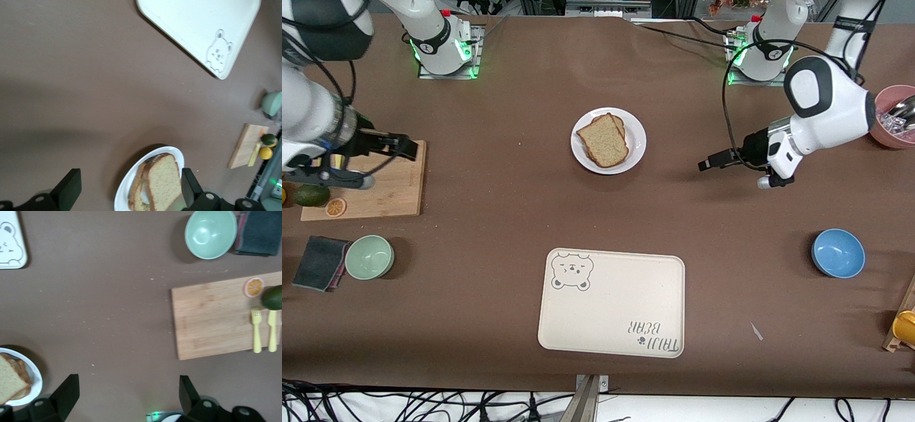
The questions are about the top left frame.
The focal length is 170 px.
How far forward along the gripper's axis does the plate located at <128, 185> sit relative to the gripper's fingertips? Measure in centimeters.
About 25.1 centimeters
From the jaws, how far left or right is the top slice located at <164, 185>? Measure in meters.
Right by 0.064 meters
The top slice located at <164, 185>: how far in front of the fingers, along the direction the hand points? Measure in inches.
About 9.8 inches
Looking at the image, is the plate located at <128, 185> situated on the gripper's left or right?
Left
